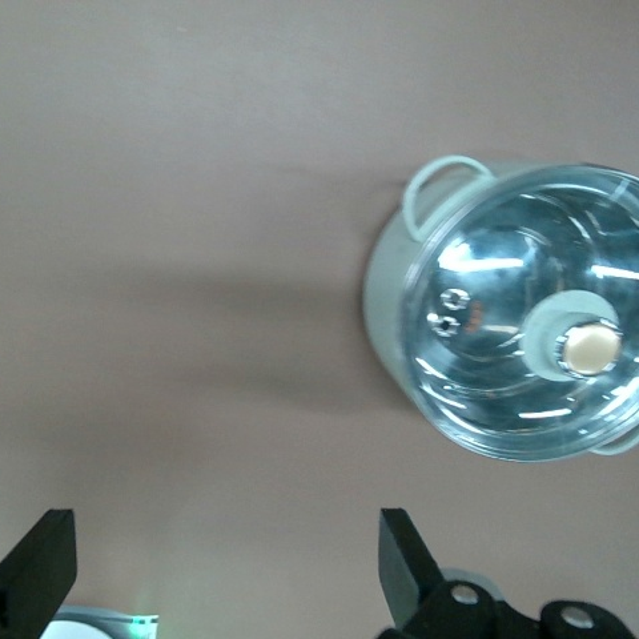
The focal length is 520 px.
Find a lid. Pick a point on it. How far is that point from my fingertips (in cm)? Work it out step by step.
Where the fingertips would meet: pixel (228, 520), depth ≈ 16.4 cm
Lid: pixel (542, 312), depth ≈ 36.6 cm
Forward = object depth − fingertip depth = 36.6 − 16.4 = 20.2 cm
Right of the fingertips ≈ 21.1 cm
Down from the fingertips ≈ -7.2 cm
Straight-line distance = √(forward² + right² + down²) = √(20.2² + 21.1² + (-7.2)²) = 30.1 cm
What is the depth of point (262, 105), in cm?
47.5
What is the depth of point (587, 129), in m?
0.489
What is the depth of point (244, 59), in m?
0.464
